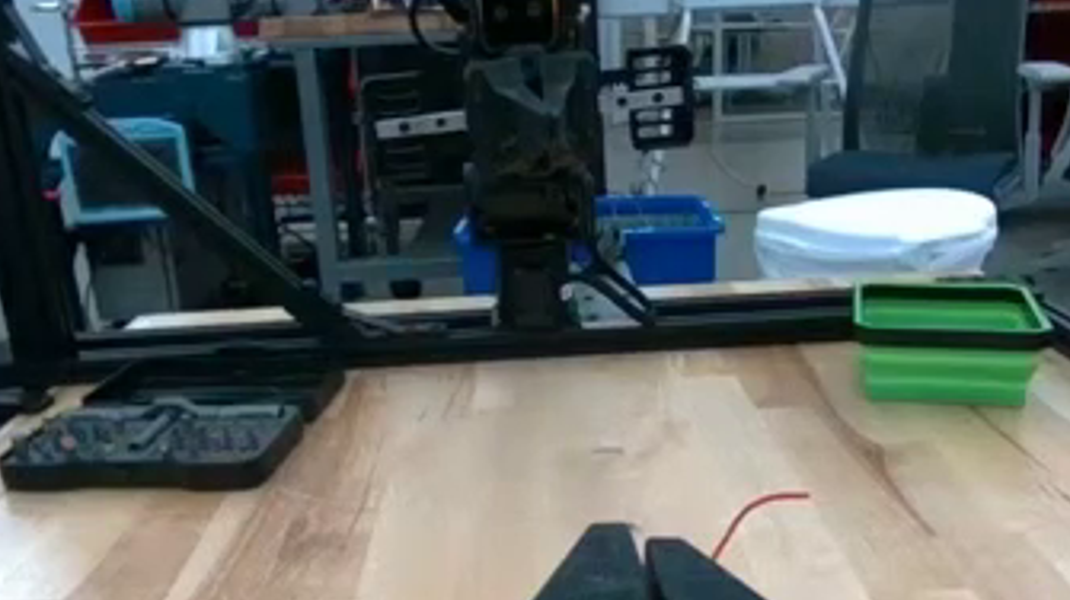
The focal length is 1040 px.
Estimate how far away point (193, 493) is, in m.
0.570
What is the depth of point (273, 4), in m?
2.620
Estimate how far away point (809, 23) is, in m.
4.677
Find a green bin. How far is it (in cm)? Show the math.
Pixel: (956, 333)
Endpoints: (860, 343), (1049, 343)
Span in the image = 1049 - 860 = 189 px
Actual span ≈ 10.6 cm
Distance from the camera = focal length * actual span / span in the image = 1040 * 10.6 / 189 = 58.3 cm
